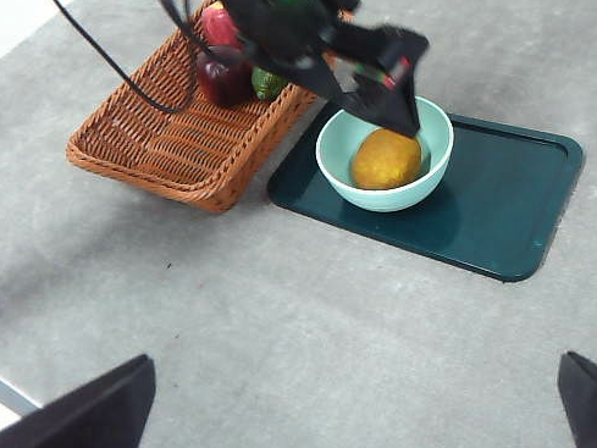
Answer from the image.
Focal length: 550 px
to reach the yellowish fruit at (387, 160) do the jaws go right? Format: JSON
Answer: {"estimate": true}
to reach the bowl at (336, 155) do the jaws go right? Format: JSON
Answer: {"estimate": false}
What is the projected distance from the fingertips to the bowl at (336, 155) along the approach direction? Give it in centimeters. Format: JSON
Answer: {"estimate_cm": 38.1}
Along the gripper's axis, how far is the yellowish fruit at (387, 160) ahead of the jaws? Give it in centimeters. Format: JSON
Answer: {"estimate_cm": 35.6}
